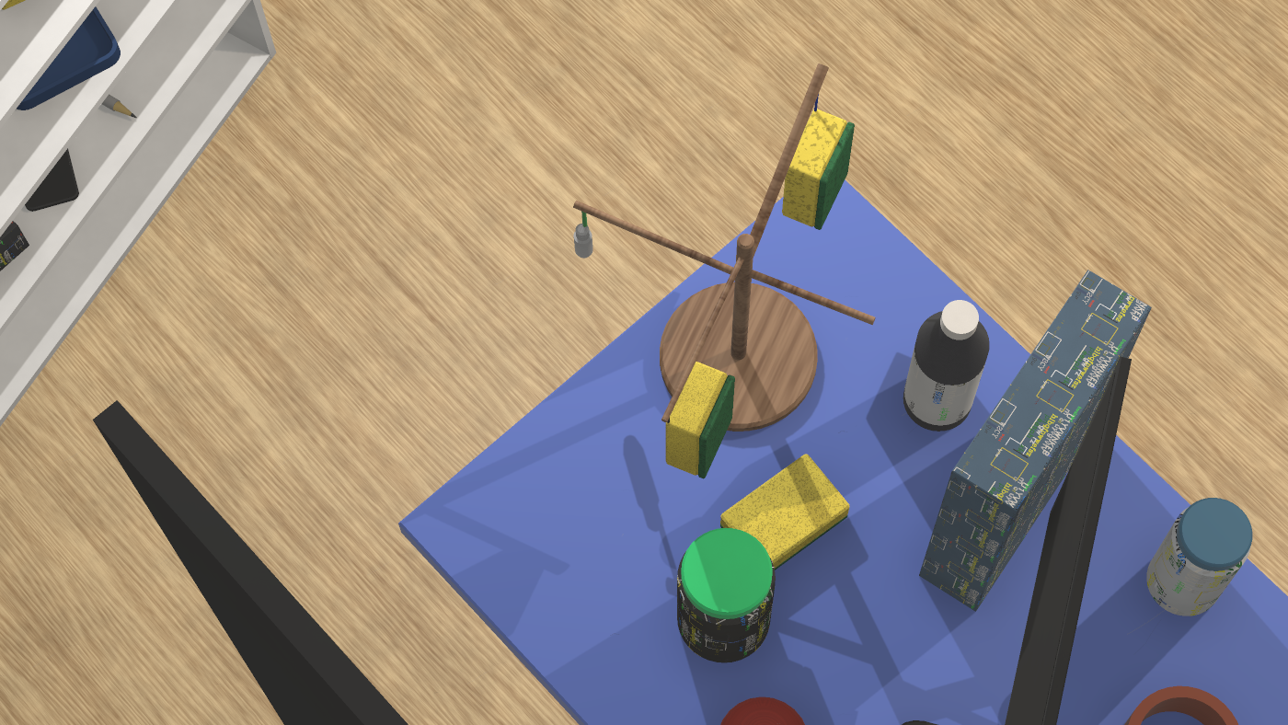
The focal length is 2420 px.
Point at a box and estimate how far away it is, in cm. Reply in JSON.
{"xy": [1029, 440], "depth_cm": 183.6}
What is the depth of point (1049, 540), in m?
1.876
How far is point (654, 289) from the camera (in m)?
3.178
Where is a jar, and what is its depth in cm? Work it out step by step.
Location: (725, 594)
Edges: (677, 595), (773, 595)
Size in pixels = 773 - 677 = 96 px
Actual size: about 7.8 cm
Distance from the camera = focal length * actual size / size in pixels = 2420 * 7.8 / 96 = 196.6 cm
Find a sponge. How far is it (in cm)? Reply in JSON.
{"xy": [818, 168], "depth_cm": 199.0}
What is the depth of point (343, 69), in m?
3.307
